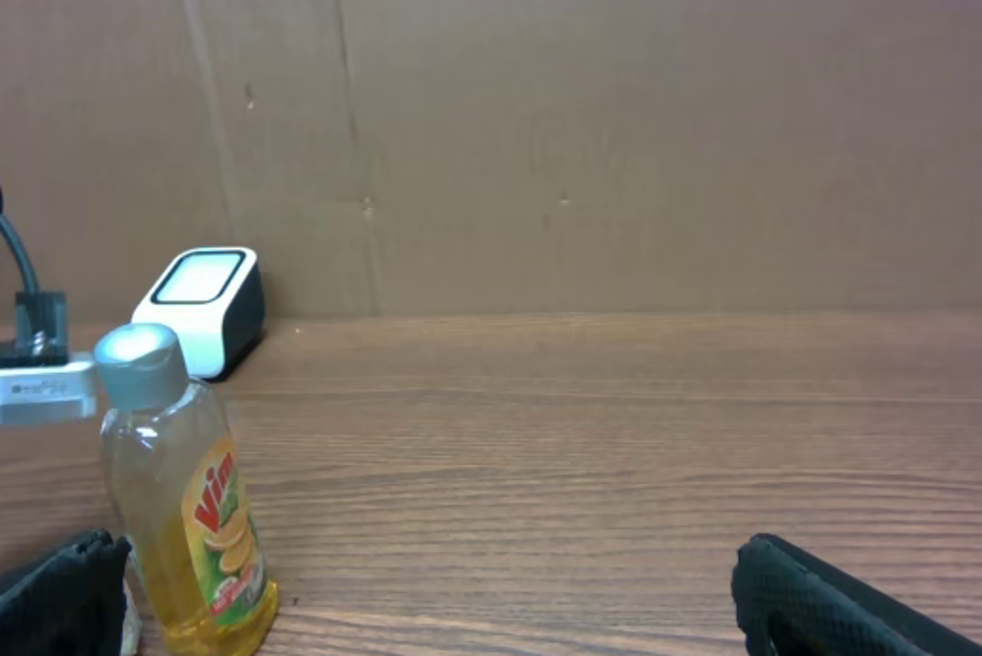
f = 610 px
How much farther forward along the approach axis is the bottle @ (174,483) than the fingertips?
About 12.8 centimeters along the axis.
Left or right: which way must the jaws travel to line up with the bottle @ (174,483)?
It's left for the bottle @ (174,483).
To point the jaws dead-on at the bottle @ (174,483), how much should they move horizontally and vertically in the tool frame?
The gripper should go 11.0 centimeters left and 8.5 centimeters down.
